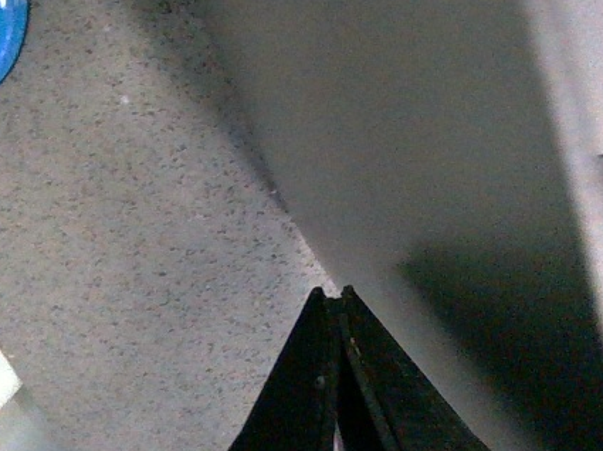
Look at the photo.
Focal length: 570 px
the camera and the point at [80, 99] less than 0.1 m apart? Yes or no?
No.
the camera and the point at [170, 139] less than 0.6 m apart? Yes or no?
Yes.
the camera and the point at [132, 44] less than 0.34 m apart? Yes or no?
Yes.
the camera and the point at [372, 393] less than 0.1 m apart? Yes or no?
Yes.
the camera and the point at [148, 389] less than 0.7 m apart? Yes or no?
Yes.
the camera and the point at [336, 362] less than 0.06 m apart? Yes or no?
No.
